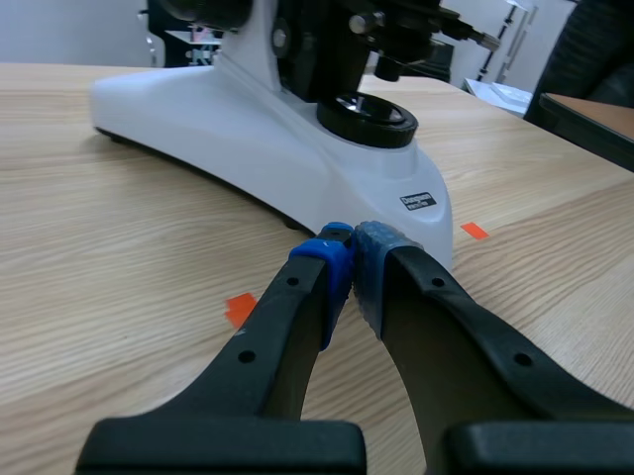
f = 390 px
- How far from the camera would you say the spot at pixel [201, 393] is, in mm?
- 61 mm
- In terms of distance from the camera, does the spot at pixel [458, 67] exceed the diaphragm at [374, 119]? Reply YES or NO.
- YES
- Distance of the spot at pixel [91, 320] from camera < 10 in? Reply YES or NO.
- YES
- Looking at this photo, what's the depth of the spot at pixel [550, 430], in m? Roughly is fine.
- 0.04 m
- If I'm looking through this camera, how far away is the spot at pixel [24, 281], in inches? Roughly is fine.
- 7 in
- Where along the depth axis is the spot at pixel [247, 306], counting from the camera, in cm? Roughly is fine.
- 21 cm
